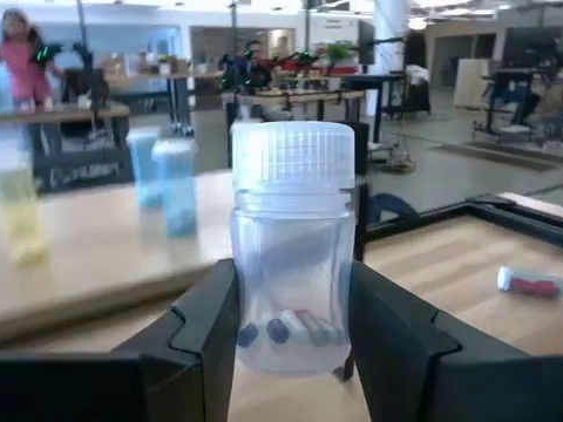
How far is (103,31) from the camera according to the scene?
462.5 centimetres

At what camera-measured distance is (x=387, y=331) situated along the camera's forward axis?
3.04 inches

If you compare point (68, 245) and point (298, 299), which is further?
point (68, 245)

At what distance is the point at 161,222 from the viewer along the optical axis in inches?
11.83

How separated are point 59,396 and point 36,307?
198 mm

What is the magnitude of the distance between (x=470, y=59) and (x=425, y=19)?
824 millimetres

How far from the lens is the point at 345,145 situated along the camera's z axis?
0.310ft

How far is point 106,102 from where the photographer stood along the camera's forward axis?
9.502 ft

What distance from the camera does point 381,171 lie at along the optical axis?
155.72 inches

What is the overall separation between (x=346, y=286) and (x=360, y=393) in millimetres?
266

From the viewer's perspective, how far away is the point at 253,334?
0.096 m

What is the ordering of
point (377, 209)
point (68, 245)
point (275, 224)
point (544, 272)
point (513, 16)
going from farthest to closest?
point (513, 16) → point (377, 209) → point (544, 272) → point (68, 245) → point (275, 224)

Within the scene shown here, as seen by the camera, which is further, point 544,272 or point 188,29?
point 188,29

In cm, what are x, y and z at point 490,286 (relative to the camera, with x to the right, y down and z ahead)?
(25.5, 9.3, 47.3)

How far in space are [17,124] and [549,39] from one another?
5683 millimetres

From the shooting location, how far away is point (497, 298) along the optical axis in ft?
1.473

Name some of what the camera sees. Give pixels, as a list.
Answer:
- clear medicine bottle [291,253]

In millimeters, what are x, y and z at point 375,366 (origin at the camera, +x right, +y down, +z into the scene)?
(20, 34, 83)
